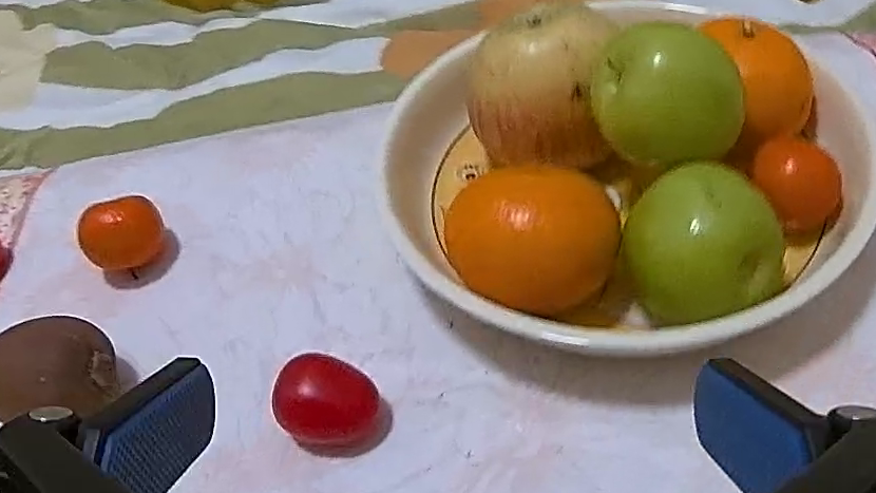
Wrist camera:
### If the image were rotated 90 degrees clockwise, would the green apple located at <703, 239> be below or above the small red tomato located at <322, 400>?
Below.

### To widen the gap between the small red tomato located at <322, 400> and the green apple, which way in the picture should the small red tomato located at <322, 400> be slid, left or right?
Left.

